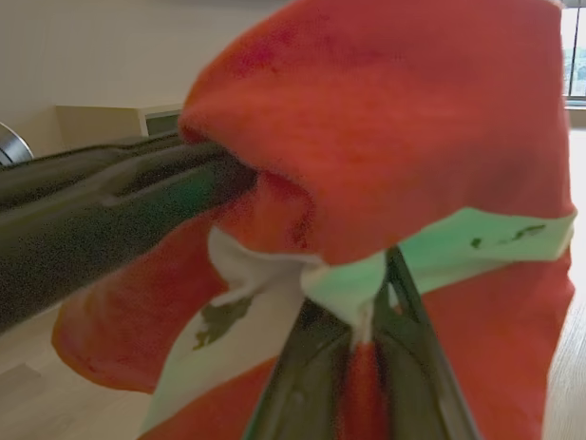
Give the 3D distance separating the point at (69,112) and the point at (584,355). Roughly is fine. Tell me briefly.
=> Best guess: 143 cm.
Give the 3D distance separating the point at (12,90) and the point at (14,65). Roughly is fine. Tell me briefly.
=> Best guess: 7 cm.
Give the 3D distance separating the point at (81,98) and the point at (130,85). Roughly is fine. Tell me briefly.
=> Best guess: 16 cm.
The point at (12,90) is how far from the camera? Roughly is fine. Tell me briefly.
=> Roughly 130 cm from the viewpoint.
Estimate depth: the point at (6,359). Roughly is fine. Tell me briefly.
=> Depth: 114 cm.
Give me the depth of the point at (69,112). Roughly is fine. Tell me briefly.
=> Approximately 140 cm.
From this vantage point, how far off is the point at (14,65)? Roughly is fine. Answer in a sentence.
=> That's 129 cm.
How far is the point at (81,98) from where the picture was taken? Roughly is fine. Answer in a sentence.
=> The depth is 144 cm.
